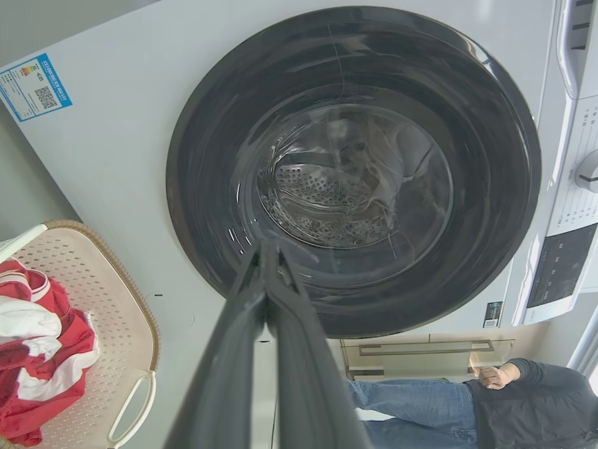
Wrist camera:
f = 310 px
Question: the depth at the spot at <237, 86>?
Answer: 35.1 cm

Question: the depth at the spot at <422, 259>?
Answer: 47.2 cm

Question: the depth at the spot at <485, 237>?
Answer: 42.5 cm

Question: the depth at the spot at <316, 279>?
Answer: 54.8 cm

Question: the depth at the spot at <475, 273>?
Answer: 45.1 cm

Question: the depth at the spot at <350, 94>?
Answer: 36.0 cm

